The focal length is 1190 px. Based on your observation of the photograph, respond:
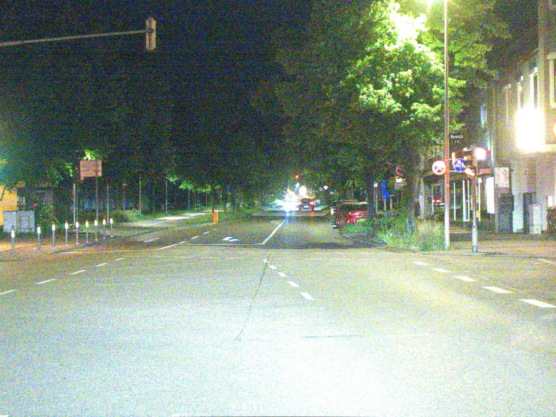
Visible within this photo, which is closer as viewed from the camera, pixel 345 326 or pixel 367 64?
pixel 345 326

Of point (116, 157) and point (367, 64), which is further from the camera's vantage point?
point (116, 157)

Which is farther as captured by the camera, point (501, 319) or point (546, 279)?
point (546, 279)

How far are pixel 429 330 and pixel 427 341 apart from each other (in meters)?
1.02

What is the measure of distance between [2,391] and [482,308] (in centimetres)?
933

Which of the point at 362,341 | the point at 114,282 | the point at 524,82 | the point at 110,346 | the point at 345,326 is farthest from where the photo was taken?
the point at 524,82

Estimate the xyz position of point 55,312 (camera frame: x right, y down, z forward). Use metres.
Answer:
(-2.97, 1.38, 15.86)

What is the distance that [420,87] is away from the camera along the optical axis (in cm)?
3941

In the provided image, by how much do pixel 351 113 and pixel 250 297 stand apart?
21951 millimetres

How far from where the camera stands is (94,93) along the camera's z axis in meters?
57.5

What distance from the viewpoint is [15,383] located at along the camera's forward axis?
32.3 ft

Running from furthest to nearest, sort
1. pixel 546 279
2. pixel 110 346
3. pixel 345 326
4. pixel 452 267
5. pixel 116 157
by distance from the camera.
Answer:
pixel 116 157 → pixel 452 267 → pixel 546 279 → pixel 345 326 → pixel 110 346

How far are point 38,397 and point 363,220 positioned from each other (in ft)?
174

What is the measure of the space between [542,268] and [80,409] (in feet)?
65.6

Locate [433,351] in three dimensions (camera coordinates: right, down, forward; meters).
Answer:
(1.61, 1.47, 12.33)

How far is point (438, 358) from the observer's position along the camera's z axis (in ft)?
38.3

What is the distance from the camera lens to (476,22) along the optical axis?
4231 cm

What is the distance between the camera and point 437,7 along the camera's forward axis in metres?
39.9

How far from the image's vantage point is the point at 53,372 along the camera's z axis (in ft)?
34.3

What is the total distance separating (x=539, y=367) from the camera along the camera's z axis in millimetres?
11044

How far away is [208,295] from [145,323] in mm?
4313

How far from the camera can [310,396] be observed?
9.14m

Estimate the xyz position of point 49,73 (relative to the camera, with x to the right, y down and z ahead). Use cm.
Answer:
(-1106, -645, 5737)
